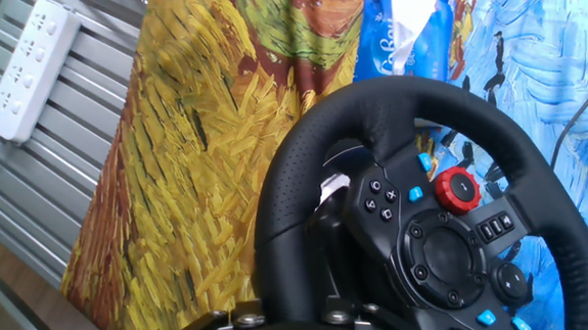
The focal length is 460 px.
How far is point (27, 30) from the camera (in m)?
0.643
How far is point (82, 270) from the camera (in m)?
0.602
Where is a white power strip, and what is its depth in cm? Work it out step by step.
Position in the image: (50, 31)
Edges: (10, 61), (55, 81)
Apparent size = sqrt((55 - 10)^2 + (81 - 61)^2) = 49 px
True size ≈ 7.1 cm
Depth = focal length * true size / apparent size = 460 * 7.1 / 49 = 66.7 cm
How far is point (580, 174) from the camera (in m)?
0.418
